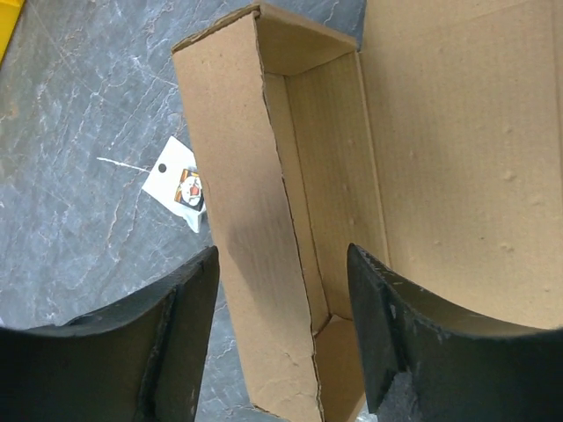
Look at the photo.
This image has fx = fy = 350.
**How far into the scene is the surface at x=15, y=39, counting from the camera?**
Roughly 33 centimetres

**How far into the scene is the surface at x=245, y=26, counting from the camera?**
Roughly 12 centimetres

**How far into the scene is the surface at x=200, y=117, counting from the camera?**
Roughly 15 centimetres

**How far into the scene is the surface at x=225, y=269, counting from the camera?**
Roughly 16 centimetres

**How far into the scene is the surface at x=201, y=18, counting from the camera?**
Roughly 24 centimetres

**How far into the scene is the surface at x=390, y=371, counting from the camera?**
Roughly 9 centimetres

